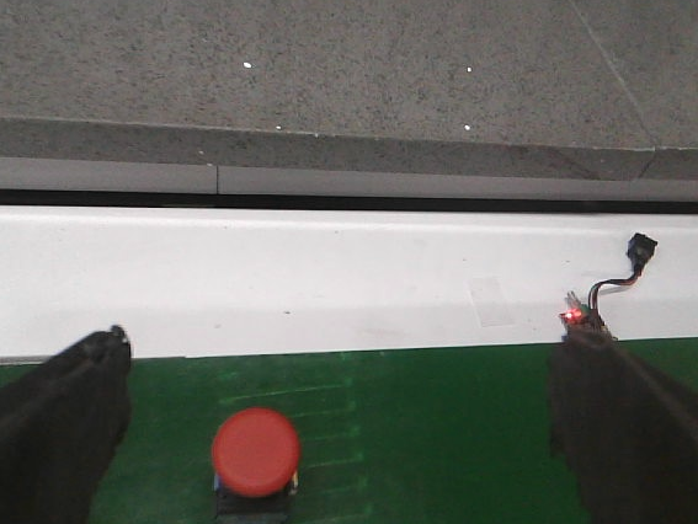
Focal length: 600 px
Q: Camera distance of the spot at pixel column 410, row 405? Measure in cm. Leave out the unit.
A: 36.9
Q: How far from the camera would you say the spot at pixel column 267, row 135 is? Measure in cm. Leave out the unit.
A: 45.5
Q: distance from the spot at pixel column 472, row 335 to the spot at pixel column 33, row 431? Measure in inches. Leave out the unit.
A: 17.2
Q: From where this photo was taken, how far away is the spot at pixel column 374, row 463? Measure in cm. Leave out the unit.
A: 34.6
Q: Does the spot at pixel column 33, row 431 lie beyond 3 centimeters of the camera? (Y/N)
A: Y
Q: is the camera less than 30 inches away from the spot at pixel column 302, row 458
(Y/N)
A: Y
